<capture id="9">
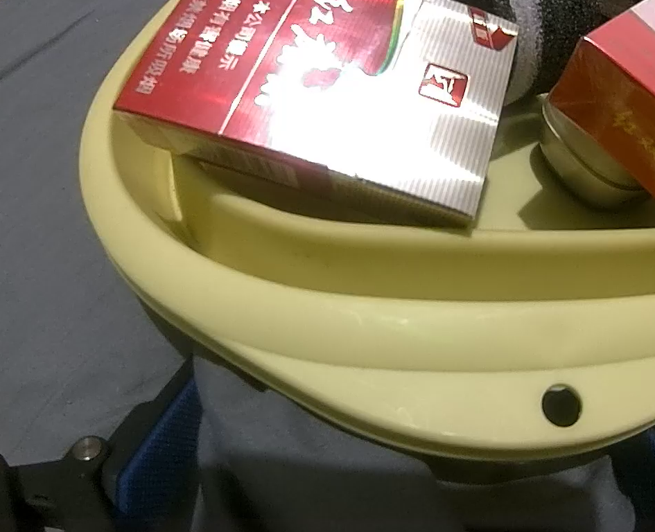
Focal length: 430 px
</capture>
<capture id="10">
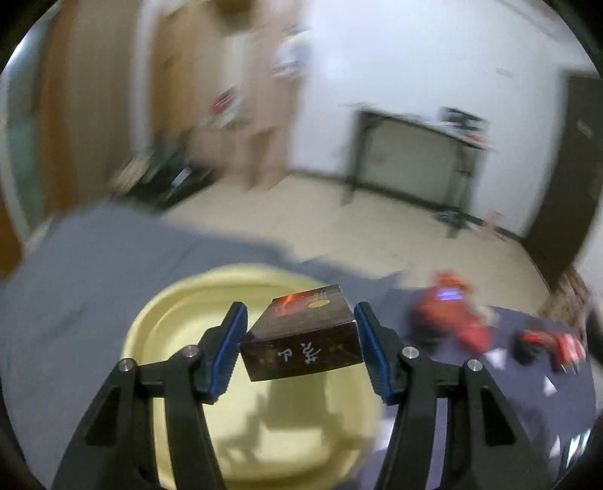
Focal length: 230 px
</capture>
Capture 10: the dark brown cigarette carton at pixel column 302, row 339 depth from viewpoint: 8.8 cm
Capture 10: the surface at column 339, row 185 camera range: 223.9 cm
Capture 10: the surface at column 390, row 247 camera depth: 148.9 cm
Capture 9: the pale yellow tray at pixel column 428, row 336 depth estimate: 6.2 cm
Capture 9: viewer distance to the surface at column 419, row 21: 8.4 cm
